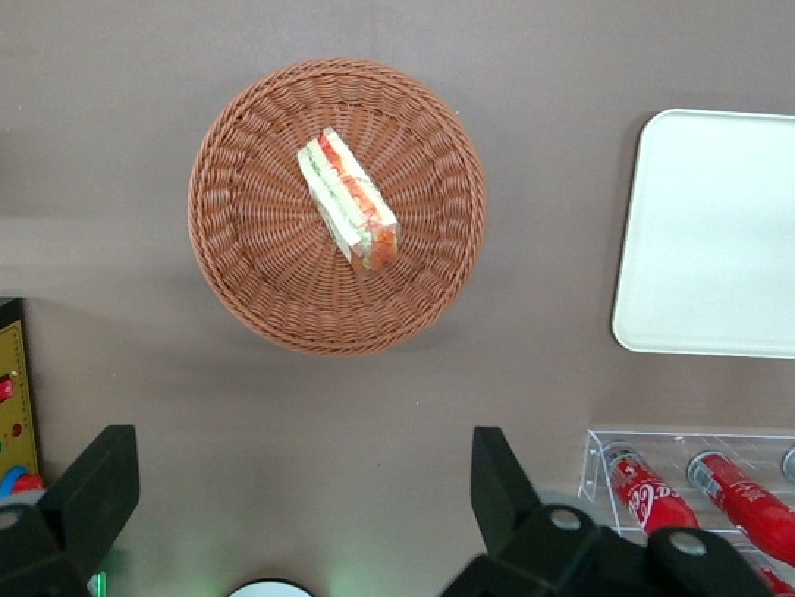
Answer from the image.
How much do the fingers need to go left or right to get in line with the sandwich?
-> 1.1cm right.
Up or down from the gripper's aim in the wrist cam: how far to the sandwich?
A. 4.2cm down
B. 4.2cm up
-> B. 4.2cm up
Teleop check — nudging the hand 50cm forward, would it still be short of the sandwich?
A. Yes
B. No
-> B. No
